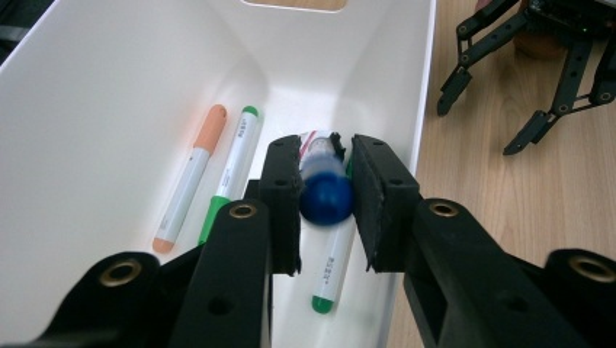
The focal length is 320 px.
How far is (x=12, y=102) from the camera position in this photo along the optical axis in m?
0.150

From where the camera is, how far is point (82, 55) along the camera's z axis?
179mm

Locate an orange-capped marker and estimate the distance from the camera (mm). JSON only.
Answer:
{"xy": [191, 177], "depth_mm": 259}

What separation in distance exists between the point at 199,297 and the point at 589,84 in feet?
1.054

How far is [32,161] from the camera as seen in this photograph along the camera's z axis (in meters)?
0.162

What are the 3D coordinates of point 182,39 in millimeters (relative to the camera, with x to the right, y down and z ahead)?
(-97, -104, 243)

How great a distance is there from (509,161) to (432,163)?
6.1 cm

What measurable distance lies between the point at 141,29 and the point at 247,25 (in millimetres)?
77

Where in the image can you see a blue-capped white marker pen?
(324, 195)

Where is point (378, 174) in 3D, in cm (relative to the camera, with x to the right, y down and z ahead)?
(2.0, 0.0, 9.0)

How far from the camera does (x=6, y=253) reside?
155 millimetres

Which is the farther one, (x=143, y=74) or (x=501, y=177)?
(x=501, y=177)

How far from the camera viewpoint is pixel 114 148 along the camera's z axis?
0.690 ft

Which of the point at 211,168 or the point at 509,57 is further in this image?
the point at 509,57

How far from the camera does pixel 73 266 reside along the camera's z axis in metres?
0.190

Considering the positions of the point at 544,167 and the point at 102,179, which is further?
the point at 544,167

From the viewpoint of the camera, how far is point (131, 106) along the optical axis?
8.60 inches

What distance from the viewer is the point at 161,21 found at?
22.4 cm

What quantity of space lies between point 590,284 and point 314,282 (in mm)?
189
